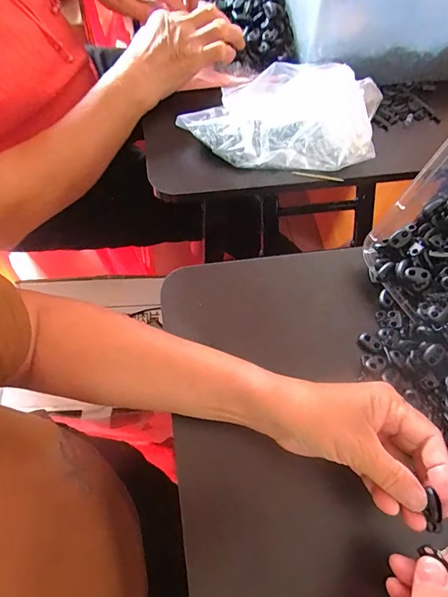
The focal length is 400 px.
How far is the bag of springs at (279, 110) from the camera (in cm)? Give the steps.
Endpoints: (176, 118), (374, 117)
Real size: about 22.8 cm
Apparent size = sqrt((374 - 176)^2 + (118 - 117)^2) = 198 px
Distance from the camera = focal length * real size / apparent size = 400 * 22.8 / 198 = 46.1 cm
